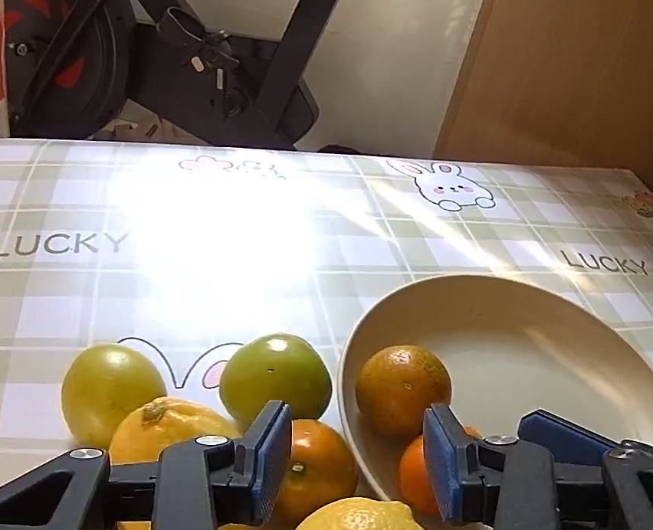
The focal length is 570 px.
What's the distance from my viewpoint to pixel column 298, row 40? Tell me briefly.
Pixel column 298, row 40 lies at roughly 94.2 centimetres from the camera.
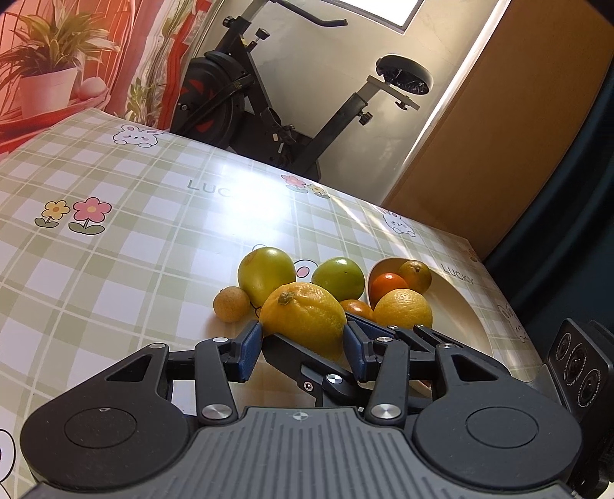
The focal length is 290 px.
What's the distance from my viewpoint to pixel column 415, row 42? Tell me briefly.
Pixel column 415, row 42 lies at roughly 85.9 centimetres from the camera.
